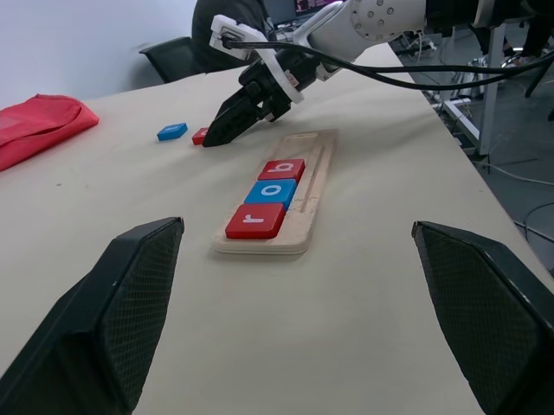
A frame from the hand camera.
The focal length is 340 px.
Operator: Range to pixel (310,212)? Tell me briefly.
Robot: The distance between the lens and pixel (310,212) is 0.210 meters.
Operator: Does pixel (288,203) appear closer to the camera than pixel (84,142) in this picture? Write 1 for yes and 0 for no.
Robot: 1
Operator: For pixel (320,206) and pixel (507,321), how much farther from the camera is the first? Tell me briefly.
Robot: The additional distance from the camera to pixel (320,206), beyond pixel (507,321), is 0.166 meters.
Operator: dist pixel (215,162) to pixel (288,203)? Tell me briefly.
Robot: The segment joining pixel (215,162) and pixel (288,203) has a length of 0.131 meters.
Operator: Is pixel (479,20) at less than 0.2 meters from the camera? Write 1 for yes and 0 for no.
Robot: 0
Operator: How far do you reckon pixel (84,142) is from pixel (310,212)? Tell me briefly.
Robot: The distance from pixel (84,142) to pixel (310,212) is 0.432 meters.
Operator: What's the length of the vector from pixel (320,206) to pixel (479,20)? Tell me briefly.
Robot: From pixel (320,206) to pixel (479,20) it is 0.196 meters.
